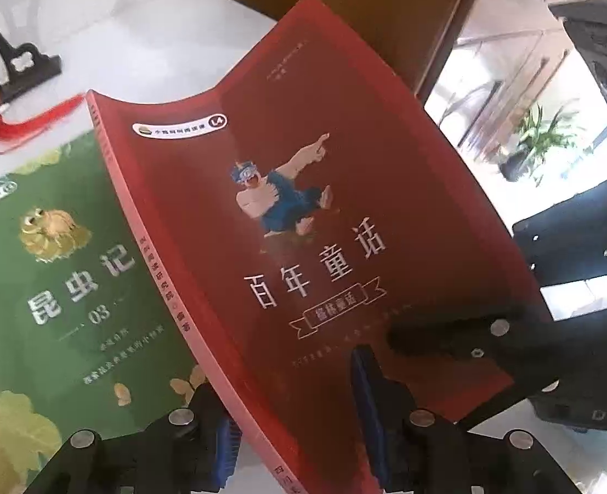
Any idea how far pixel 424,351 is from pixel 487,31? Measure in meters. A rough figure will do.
about 0.35 meters

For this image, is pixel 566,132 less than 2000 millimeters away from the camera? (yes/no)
yes

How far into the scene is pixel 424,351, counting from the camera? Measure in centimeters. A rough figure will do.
about 12 centimeters

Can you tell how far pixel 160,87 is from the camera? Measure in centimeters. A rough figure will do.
about 26 centimeters

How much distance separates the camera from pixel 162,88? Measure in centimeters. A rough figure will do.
about 26 centimeters

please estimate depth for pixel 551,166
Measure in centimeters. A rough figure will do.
about 121 centimeters

